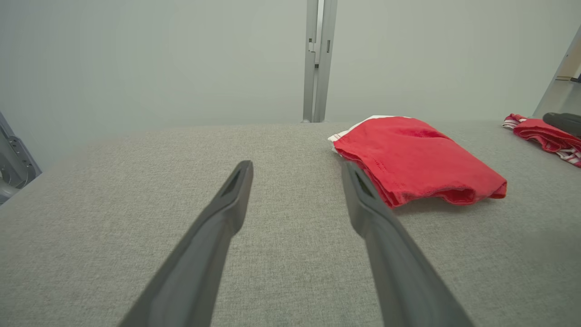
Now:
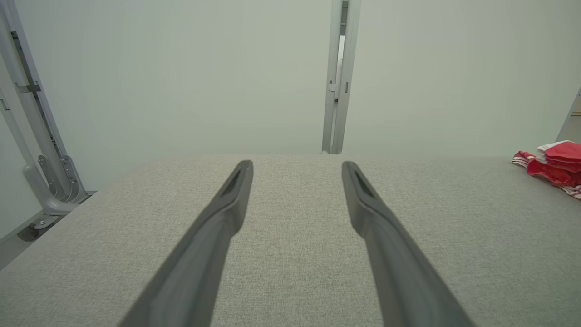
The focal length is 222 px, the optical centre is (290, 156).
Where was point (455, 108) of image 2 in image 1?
[443, 70]
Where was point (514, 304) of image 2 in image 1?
[519, 290]
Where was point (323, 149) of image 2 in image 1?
[304, 117]
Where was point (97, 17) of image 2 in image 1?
out of view
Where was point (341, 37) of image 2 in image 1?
out of view
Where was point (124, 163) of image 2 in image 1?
[82, 141]
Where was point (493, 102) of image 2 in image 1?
[482, 63]
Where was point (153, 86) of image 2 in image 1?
[101, 49]
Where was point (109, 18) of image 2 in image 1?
out of view
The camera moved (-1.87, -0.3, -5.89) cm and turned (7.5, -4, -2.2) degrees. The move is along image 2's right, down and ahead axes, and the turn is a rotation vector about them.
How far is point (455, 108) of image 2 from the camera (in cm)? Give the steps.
In image 1: (443, 70)
Lens distortion: small
With the camera's turn undone = (443, 70) rotated by (-7.5, 4, 2.2) degrees = (463, 105)
Parallax in x = 463 - 455 = 8 px, too small to triangulate
Depth by eye ~ 79.8 cm
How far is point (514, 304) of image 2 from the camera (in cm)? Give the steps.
In image 1: (519, 290)
Lens distortion: too large to triangulate
Depth by eye ~ 20.9 cm
